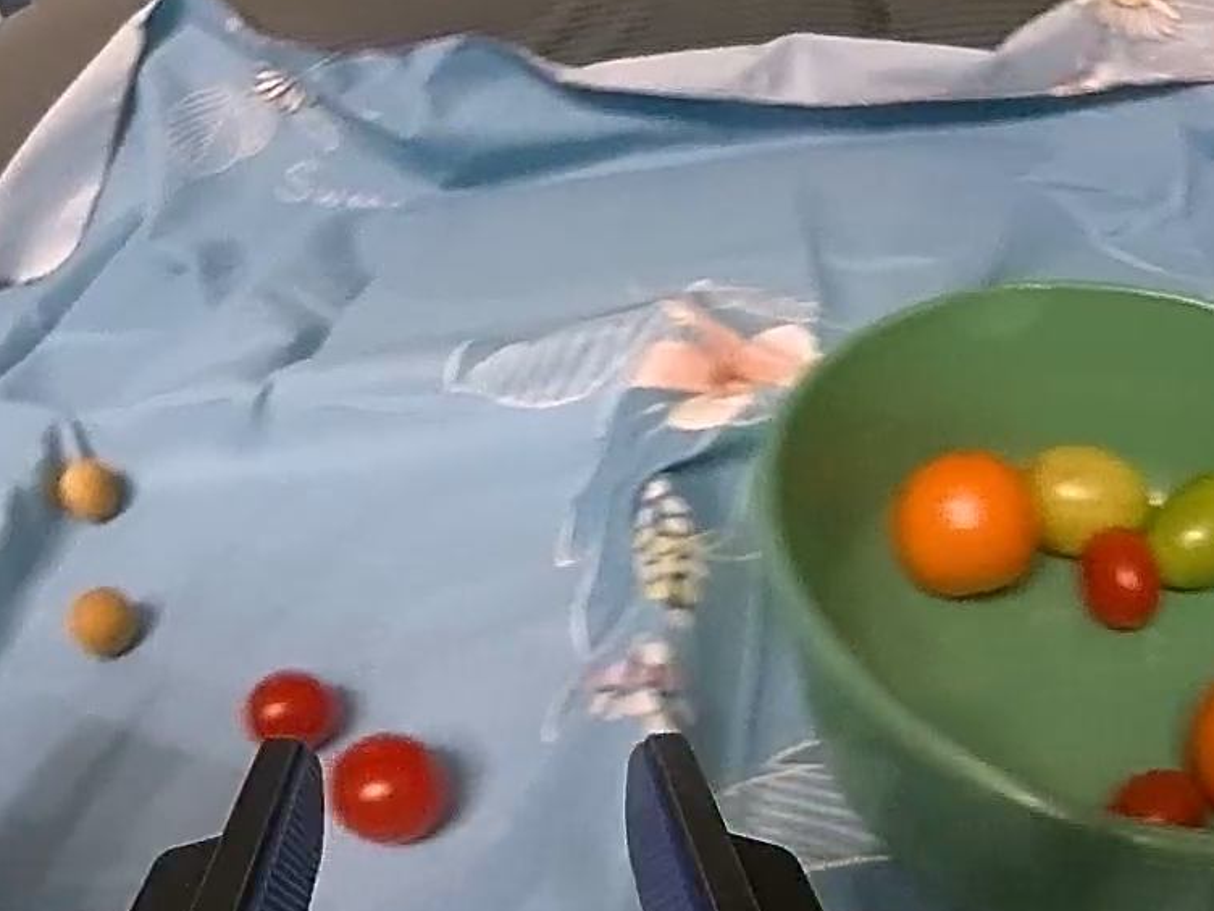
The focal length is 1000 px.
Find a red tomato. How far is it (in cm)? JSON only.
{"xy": [385, 785], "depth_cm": 25.6}
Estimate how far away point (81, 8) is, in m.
0.697
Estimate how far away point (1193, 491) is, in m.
0.253
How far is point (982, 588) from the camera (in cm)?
26.7
